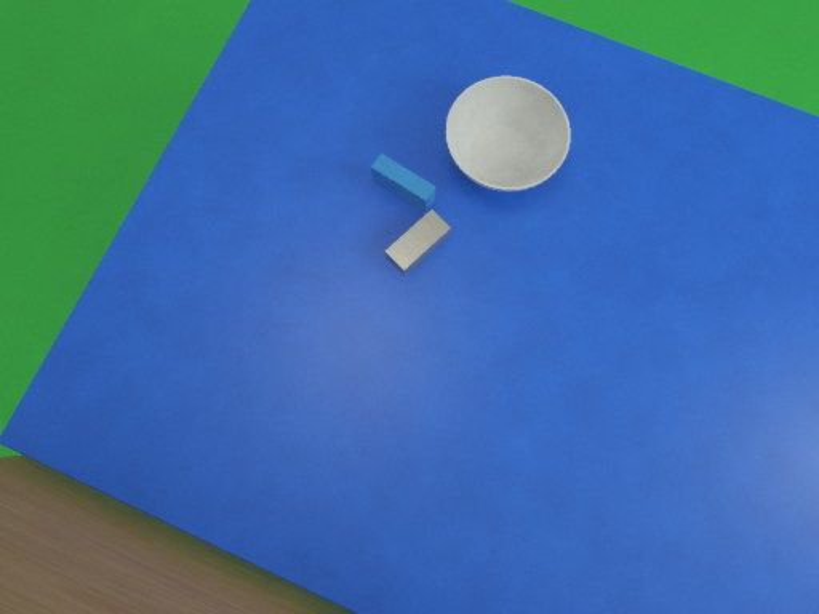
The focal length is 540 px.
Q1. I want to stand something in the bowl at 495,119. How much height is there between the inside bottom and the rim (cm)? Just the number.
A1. 6.3

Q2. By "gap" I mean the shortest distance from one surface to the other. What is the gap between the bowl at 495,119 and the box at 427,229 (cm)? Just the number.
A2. 6.6

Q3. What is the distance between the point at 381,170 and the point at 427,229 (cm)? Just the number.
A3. 10.6

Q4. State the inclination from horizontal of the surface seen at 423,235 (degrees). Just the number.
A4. 0

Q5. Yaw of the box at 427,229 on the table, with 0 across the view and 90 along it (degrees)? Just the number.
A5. 44

